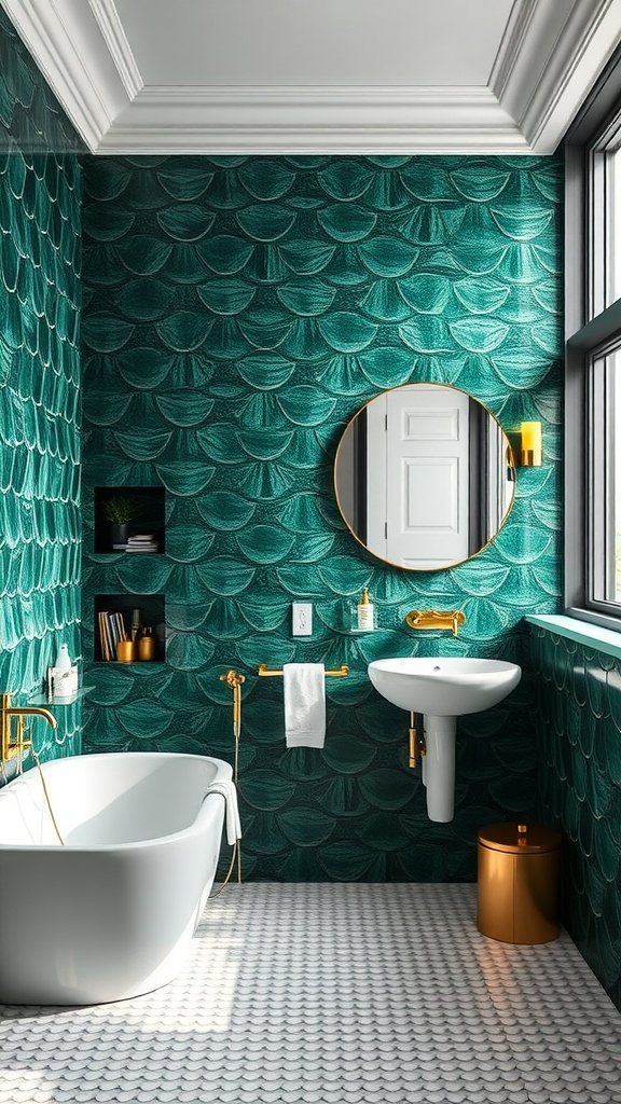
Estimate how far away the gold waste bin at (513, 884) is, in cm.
307.0
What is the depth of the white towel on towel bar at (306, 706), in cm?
355.9
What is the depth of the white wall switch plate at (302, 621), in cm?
366.8
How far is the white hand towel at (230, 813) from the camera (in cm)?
299.2
